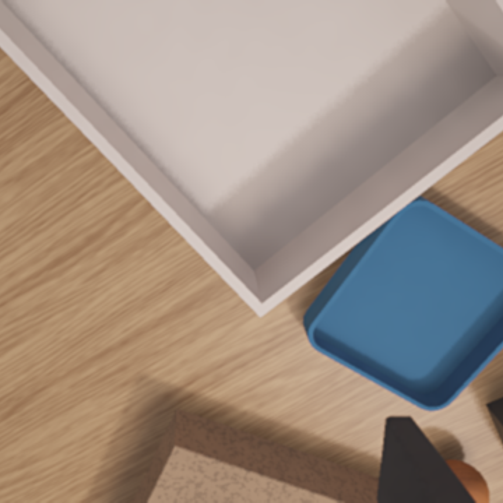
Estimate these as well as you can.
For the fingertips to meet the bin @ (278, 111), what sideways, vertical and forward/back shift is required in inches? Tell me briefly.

Looks like 2.4 inches to the right, 1.4 inches up and 10.7 inches forward.

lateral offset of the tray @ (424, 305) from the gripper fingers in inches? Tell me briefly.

I'd say 6.7 inches to the right.

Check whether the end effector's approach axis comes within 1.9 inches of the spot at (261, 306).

nope

